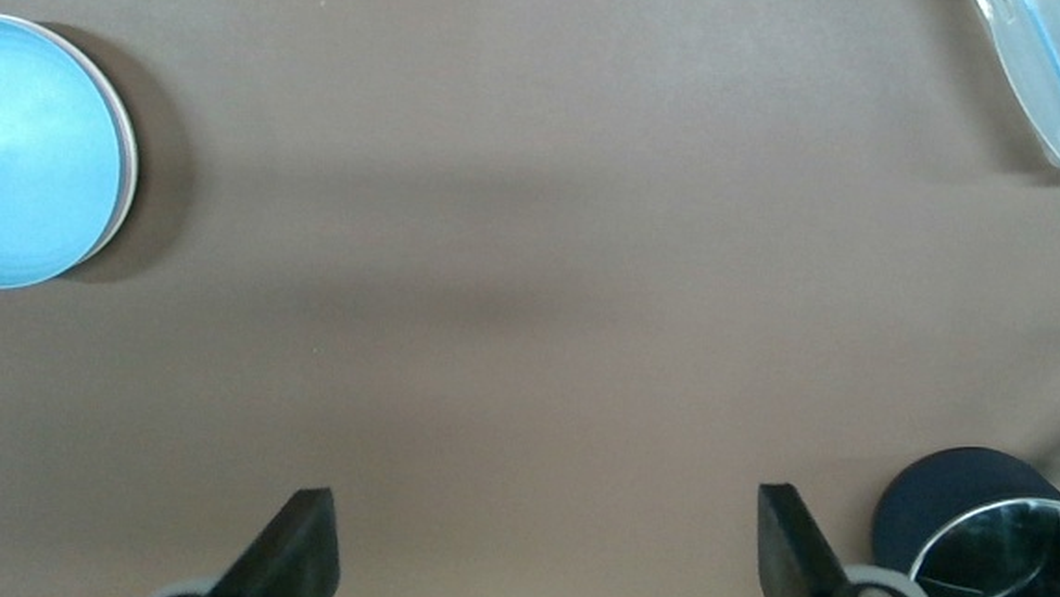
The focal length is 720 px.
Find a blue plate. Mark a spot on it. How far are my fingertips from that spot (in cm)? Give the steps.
Where the fingertips would meet: pixel (550, 495), depth: about 16.4 cm
Blue plate: pixel (34, 149), depth: about 54.1 cm
Ahead = object depth - fingertip depth = 54.1 - 16.4 = 37.7 cm
Right of the fingertips: about -41.8 cm
Down from the fingertips: about -12.5 cm
Total distance = sqrt(ahead^2 + right^2 + down^2) = sqrt(37.7^2 + (-41.8)^2 + (-12.5)^2) = 57.7 cm
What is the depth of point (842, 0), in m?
0.530
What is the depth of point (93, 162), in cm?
54.1
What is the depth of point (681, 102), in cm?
54.7
